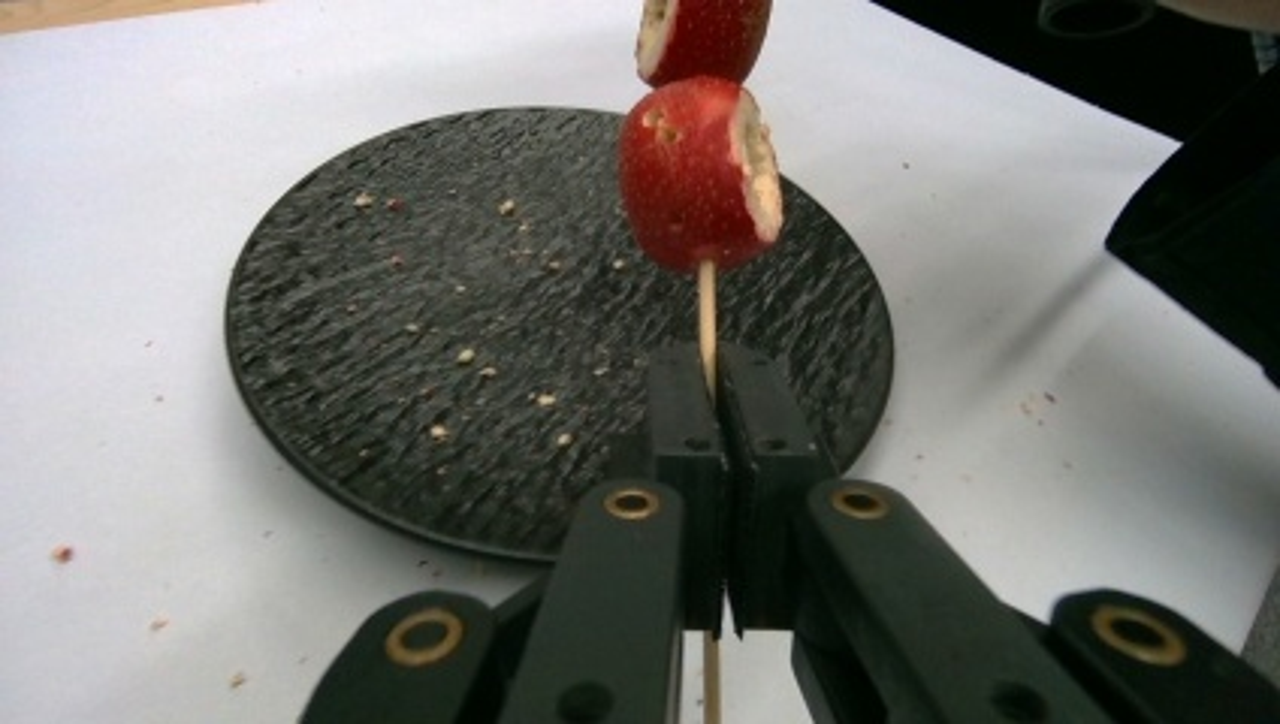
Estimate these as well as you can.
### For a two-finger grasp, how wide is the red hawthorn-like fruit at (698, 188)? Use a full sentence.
In reality, the red hawthorn-like fruit at (698, 188) is 22 mm wide.

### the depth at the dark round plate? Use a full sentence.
The camera's distance to the dark round plate comes out to 213 mm.

